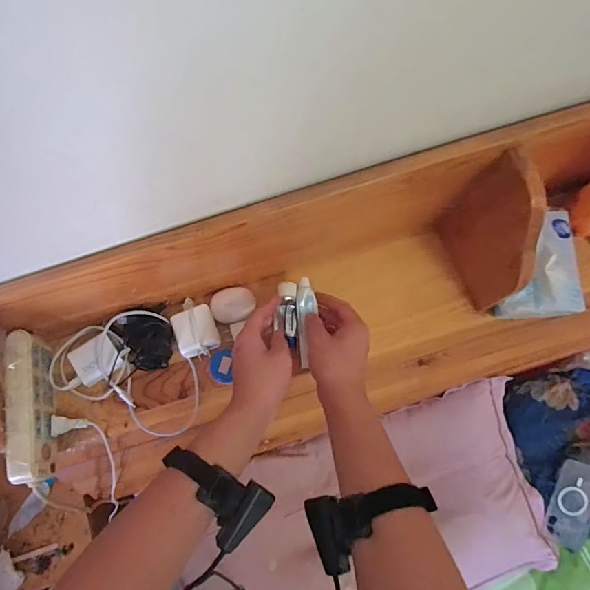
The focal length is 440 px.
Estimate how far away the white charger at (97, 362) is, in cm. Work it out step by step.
Edges: (72, 383), (124, 353)
True size ≈ 7.8 cm
Apparent size = √((124 - 72)² + (383 - 353)²) = 60 px
Distance = focal length × true size / apparent size = 440 × 7.8 / 60 = 57.2 cm
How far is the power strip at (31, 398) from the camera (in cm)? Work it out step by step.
Edges: (26, 331), (31, 485)
True size ≈ 18.6 cm
Apparent size = √((31 - 26)² + (485 - 331)²) = 154 px
Distance = focal length × true size / apparent size = 440 × 18.6 / 154 = 53.1 cm
